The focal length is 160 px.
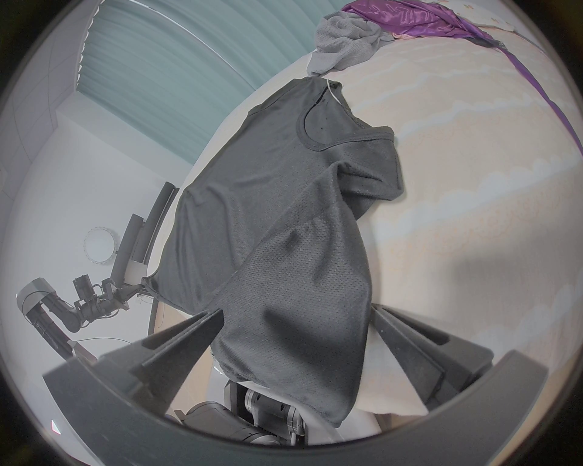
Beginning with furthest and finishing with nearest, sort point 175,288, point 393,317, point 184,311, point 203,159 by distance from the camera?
1. point 203,159
2. point 175,288
3. point 184,311
4. point 393,317

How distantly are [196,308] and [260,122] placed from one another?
15.46 inches

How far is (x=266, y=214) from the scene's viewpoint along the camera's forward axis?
0.510 ft

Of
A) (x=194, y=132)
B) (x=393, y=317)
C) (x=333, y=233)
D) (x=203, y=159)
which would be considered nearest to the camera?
(x=393, y=317)

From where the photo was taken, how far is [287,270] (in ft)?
0.322

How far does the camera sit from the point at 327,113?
164 mm

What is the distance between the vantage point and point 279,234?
0.107 metres

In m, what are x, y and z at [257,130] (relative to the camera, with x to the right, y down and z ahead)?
(-0.072, -0.223, 0.299)

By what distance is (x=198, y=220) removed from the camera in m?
0.287

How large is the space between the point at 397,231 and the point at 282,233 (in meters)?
0.072

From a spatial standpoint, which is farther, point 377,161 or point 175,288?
point 175,288

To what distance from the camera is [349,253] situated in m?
0.081

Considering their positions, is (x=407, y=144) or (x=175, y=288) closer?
(x=407, y=144)

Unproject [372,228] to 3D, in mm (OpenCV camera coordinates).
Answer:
(51, -3, 93)

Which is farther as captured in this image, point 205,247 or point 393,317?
point 205,247

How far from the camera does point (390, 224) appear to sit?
0.280ft

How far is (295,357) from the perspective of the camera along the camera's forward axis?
0.077m

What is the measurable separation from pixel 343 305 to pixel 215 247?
17.4cm

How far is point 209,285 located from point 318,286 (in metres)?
0.143

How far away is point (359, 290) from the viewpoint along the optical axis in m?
0.075

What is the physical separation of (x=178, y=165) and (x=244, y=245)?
9.004 feet

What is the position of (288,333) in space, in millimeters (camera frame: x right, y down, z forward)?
(-2, 59, 84)

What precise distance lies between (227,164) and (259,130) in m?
0.103
